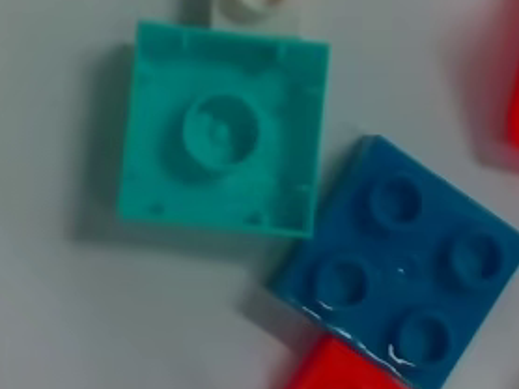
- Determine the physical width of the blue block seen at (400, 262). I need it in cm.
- roughly 3.2 cm
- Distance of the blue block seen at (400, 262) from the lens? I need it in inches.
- roughly 7.3 in
